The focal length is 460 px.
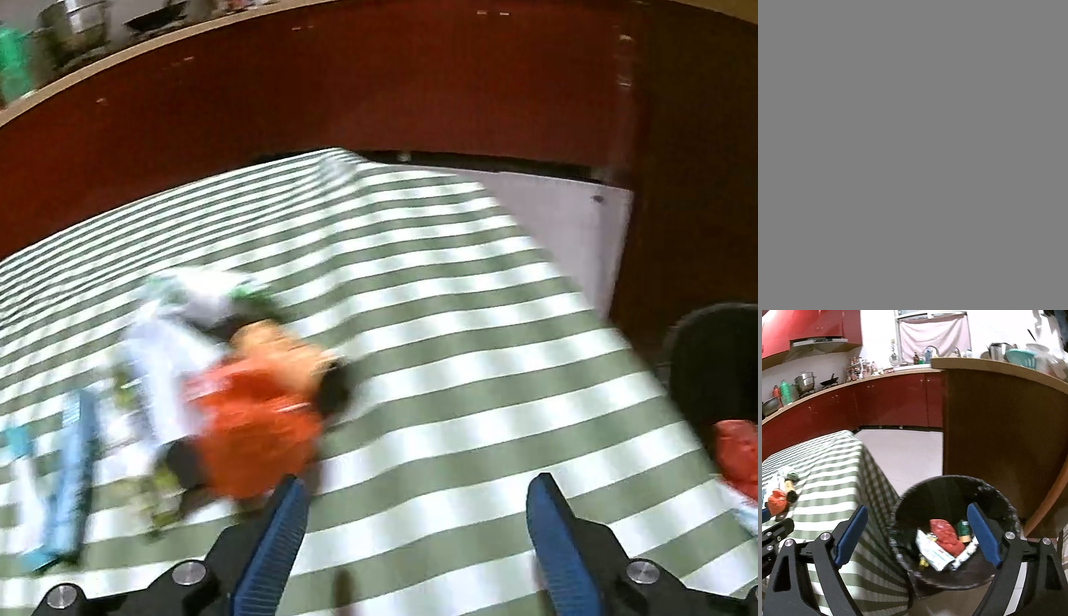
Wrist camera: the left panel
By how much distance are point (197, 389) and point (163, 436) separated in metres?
0.025

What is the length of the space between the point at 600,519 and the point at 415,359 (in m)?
0.099

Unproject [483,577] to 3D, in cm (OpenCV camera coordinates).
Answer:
(3.1, 8.2, 12.0)

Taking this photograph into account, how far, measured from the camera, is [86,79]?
111.0cm

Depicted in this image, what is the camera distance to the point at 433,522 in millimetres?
137

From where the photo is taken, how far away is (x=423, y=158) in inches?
72.50

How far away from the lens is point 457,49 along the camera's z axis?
1.447 meters

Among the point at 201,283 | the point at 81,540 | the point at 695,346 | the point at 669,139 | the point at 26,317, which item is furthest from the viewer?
the point at 669,139

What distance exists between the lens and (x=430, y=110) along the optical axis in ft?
5.409

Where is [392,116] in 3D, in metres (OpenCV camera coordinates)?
(0.039, -0.769, 1.723)

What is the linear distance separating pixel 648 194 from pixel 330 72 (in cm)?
151.9

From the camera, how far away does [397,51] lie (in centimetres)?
152.6

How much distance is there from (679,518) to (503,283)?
14.2cm

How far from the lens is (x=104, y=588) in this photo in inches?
5.24

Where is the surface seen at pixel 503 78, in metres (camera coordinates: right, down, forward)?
(0.420, -0.836, 1.456)

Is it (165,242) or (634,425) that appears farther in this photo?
(165,242)

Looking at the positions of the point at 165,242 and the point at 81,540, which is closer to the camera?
the point at 81,540

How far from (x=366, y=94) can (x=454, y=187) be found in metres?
1.578

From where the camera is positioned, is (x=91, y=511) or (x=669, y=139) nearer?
(x=91, y=511)

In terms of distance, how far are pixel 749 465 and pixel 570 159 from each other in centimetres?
156.3

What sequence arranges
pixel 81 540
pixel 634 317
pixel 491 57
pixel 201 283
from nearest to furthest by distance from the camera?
1. pixel 81 540
2. pixel 201 283
3. pixel 634 317
4. pixel 491 57

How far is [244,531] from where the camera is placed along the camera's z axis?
0.288 ft

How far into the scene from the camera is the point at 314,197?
14.05 inches
